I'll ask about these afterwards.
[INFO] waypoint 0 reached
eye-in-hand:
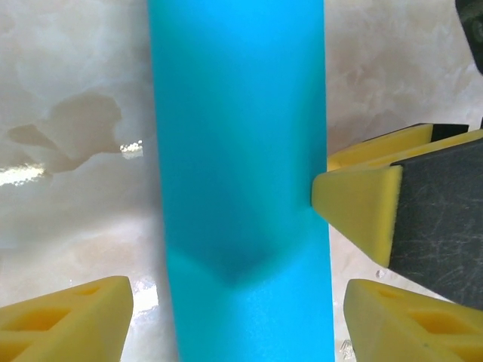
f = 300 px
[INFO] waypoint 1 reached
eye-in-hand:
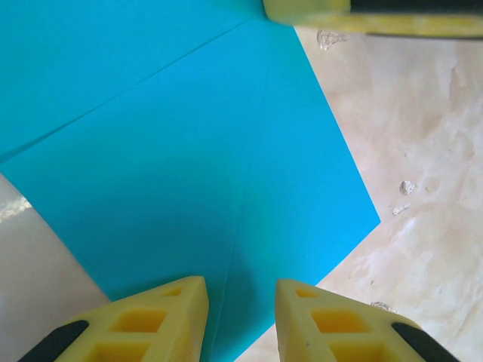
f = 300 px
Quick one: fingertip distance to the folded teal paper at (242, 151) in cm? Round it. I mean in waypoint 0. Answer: 5 cm
